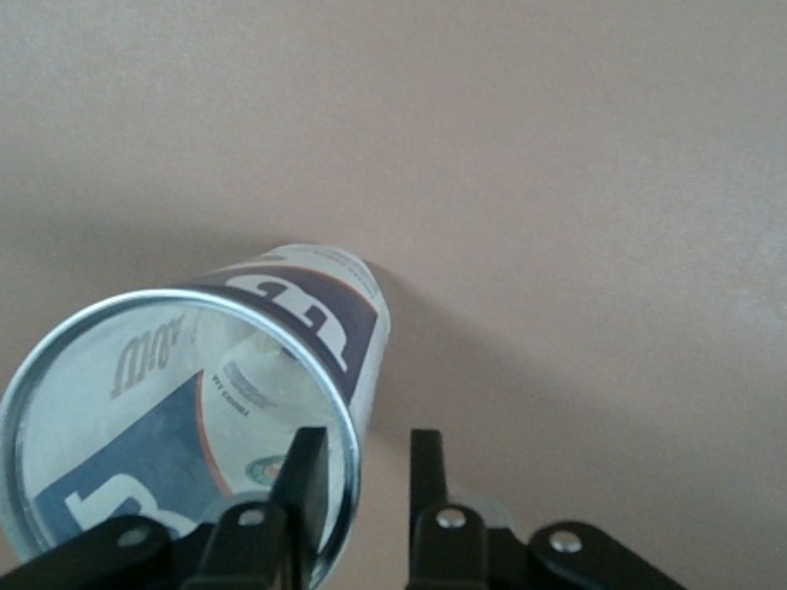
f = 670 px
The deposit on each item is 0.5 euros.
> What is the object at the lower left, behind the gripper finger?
a can
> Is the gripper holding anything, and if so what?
no, nothing is gripped
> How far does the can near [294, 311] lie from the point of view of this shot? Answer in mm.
Approx. 166 millimeters
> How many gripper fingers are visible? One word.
Two
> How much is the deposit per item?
0.5 euros
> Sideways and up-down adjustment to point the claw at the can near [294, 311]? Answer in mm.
Left 18 millimeters, up 45 millimeters
